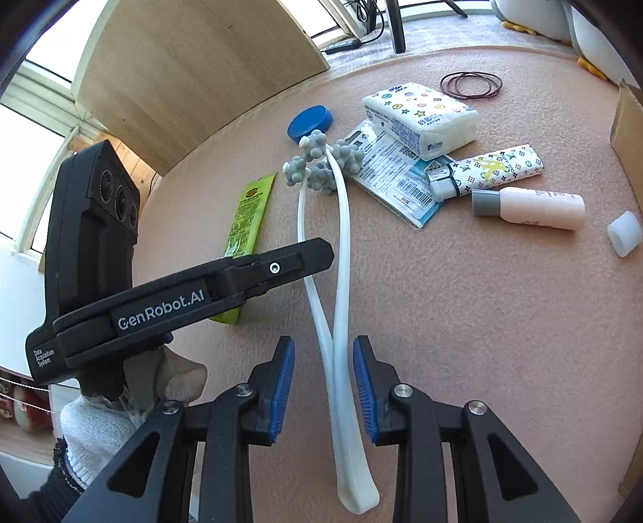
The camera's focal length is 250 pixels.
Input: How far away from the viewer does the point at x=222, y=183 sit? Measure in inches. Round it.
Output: 12
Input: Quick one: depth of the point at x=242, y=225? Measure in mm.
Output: 218
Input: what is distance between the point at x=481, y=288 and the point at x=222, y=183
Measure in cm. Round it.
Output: 32
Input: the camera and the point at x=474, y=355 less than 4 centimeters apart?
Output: nope
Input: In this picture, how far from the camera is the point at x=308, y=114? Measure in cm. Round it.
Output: 22
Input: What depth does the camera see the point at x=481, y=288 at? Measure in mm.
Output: 110
